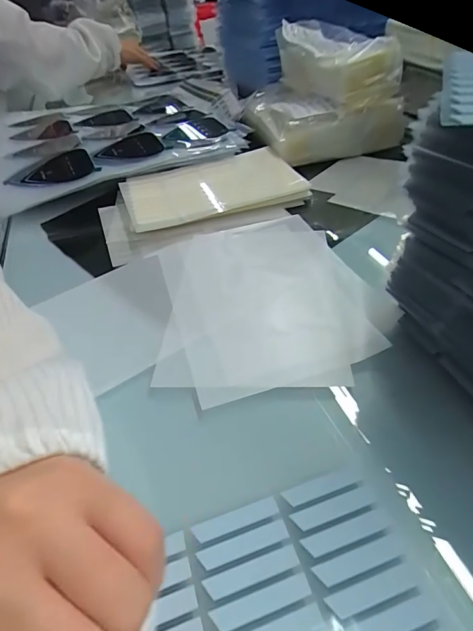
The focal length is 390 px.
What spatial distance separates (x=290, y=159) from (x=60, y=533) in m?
0.46

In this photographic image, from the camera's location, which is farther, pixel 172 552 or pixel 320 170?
pixel 320 170

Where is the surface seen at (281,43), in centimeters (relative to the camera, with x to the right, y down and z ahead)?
(6.5, -38.8, 55.4)

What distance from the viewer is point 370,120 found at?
0.48 m

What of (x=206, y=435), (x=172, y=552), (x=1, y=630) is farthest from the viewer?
(x=206, y=435)

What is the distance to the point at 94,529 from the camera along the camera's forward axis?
0.394 feet

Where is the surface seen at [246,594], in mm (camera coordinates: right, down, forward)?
(4, 119, 165)

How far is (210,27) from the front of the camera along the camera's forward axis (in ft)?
3.94

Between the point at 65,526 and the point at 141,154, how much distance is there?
443mm

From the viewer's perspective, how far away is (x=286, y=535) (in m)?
0.18

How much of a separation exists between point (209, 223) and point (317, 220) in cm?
12.3

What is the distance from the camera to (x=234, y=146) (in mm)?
485

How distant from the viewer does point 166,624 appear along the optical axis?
6.28 inches

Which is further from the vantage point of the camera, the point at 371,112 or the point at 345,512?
the point at 371,112

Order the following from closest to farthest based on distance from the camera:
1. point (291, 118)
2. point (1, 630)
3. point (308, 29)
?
point (1, 630) < point (291, 118) < point (308, 29)

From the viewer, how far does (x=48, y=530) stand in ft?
0.37

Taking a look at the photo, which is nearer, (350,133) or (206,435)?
(206,435)

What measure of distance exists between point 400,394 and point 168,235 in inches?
10.53

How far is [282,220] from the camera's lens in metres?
0.40

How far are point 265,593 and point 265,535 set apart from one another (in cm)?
2.2

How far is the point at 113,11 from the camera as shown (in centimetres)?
104.9

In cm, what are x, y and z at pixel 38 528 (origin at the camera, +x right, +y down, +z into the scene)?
(-5.7, 6.1, 11.1)
